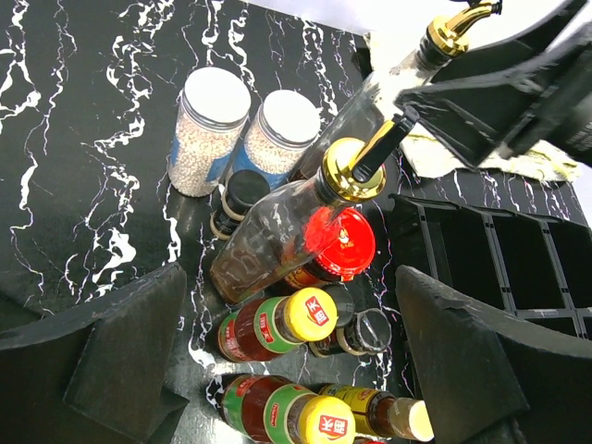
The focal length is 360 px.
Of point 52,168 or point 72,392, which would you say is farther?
point 52,168

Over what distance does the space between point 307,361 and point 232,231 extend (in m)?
0.17

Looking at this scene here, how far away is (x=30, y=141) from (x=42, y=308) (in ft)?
0.57

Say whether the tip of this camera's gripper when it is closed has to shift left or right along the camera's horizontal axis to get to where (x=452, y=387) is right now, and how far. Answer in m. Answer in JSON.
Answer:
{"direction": "right", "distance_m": 0.044}

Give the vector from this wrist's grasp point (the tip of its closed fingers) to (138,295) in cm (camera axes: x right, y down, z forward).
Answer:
(-4.3, 0.1, -4.8)

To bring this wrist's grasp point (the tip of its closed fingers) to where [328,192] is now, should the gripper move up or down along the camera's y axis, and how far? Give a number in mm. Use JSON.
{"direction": "up", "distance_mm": 37}

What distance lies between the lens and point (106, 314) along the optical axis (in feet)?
0.28

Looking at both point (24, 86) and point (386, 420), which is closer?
point (386, 420)

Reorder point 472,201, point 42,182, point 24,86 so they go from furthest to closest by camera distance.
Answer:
point 472,201
point 24,86
point 42,182

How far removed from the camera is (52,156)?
1.232 ft

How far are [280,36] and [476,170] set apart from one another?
41.5 centimetres

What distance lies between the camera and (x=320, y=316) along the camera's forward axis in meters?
0.23

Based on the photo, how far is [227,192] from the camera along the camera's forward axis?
0.34 meters

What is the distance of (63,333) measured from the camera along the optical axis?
2.83 inches

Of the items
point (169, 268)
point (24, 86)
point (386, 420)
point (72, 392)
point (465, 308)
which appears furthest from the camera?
point (24, 86)

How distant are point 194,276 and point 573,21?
1.306 feet

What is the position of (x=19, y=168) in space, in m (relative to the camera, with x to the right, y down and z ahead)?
(-0.280, -0.057, 0.359)

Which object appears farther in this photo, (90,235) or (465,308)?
(90,235)

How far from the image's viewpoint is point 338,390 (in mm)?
368

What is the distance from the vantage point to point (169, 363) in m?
0.35

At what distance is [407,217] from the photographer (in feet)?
1.54

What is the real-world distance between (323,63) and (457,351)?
579 mm

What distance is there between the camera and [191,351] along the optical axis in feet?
1.20

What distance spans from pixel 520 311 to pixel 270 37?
53.0 cm

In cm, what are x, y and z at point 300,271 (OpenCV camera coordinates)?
(0.3, 4.4, 34.9)

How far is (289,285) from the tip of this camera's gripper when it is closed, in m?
0.24

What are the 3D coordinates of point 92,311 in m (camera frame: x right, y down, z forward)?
(-0.051, 0.021, 0.089)
